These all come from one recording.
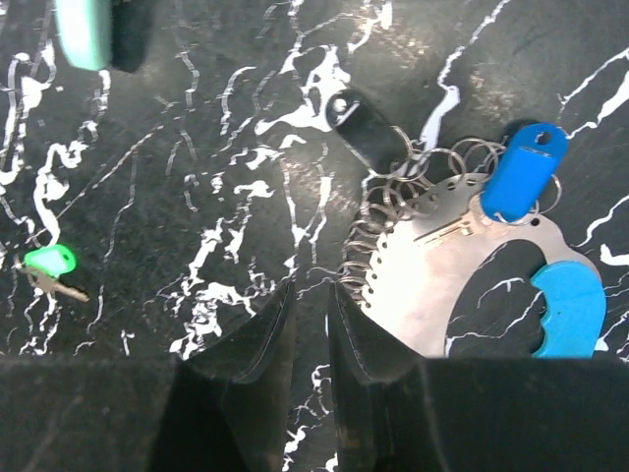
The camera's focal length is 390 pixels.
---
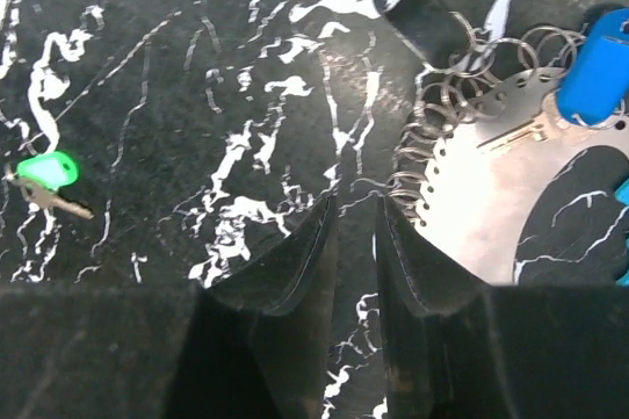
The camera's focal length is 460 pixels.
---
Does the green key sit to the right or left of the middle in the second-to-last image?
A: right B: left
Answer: B
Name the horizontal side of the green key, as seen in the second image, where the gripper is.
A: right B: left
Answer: A
